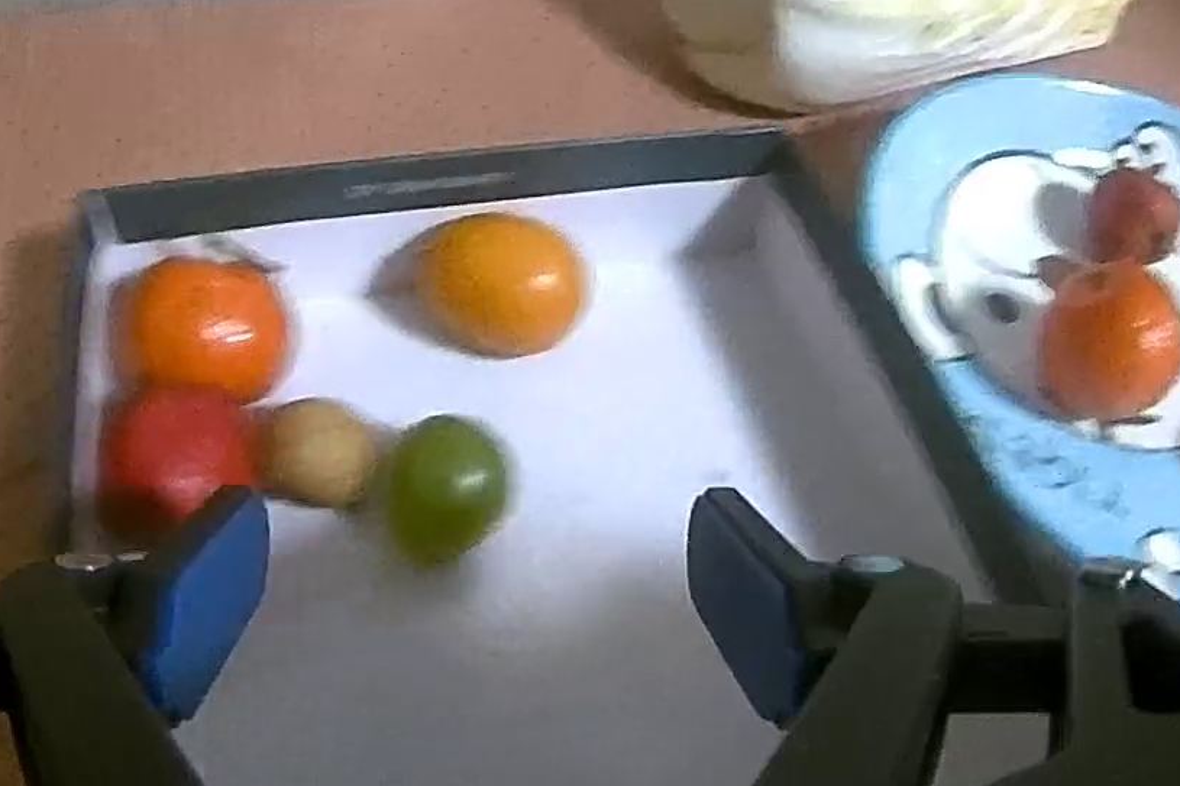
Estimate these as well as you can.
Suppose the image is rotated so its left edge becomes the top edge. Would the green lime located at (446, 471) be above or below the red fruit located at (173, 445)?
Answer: below
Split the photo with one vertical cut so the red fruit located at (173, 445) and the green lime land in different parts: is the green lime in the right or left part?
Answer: right
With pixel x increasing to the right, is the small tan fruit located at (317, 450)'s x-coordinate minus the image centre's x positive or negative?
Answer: negative
